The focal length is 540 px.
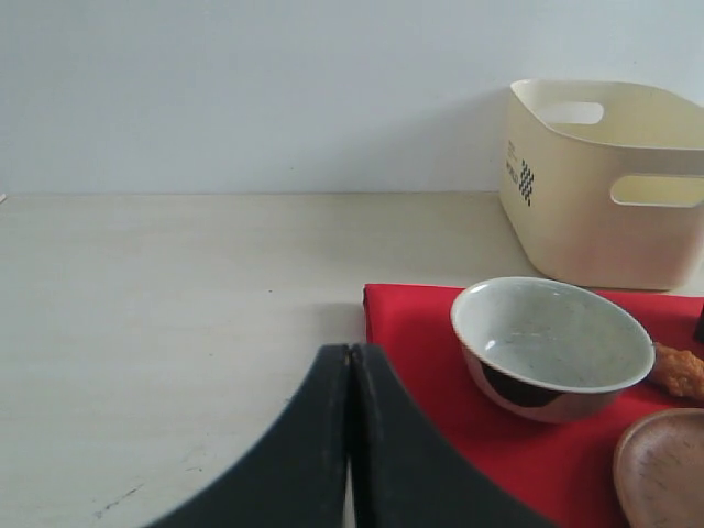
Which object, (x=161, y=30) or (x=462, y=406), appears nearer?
(x=462, y=406)

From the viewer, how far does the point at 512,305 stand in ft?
1.306

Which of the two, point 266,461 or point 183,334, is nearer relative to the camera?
point 266,461

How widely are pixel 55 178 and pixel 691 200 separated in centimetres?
69.3

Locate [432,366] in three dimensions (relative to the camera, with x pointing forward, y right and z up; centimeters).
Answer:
(38.5, 5.9, -9.0)

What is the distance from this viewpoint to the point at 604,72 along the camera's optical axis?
0.610 meters

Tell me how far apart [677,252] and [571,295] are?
159mm

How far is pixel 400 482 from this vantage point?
2.67 inches

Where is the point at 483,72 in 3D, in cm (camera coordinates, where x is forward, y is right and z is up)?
(60.3, 14.8, 18.6)

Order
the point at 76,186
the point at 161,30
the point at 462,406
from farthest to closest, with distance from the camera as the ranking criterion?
the point at 76,186 → the point at 161,30 → the point at 462,406

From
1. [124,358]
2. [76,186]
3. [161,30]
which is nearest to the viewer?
[124,358]

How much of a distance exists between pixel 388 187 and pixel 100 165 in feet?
1.127

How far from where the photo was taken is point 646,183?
570mm

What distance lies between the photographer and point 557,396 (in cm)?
30.7

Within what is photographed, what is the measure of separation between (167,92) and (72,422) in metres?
0.374

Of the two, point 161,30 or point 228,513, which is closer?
point 228,513

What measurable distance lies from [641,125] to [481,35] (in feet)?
0.666

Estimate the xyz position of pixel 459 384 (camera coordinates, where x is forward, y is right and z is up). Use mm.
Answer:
(372, 75, -99)

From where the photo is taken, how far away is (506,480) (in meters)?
0.311

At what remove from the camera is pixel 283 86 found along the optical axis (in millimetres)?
602

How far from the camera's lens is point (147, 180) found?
654 millimetres

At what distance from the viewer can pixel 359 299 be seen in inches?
18.82

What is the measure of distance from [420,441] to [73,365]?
1.285 feet
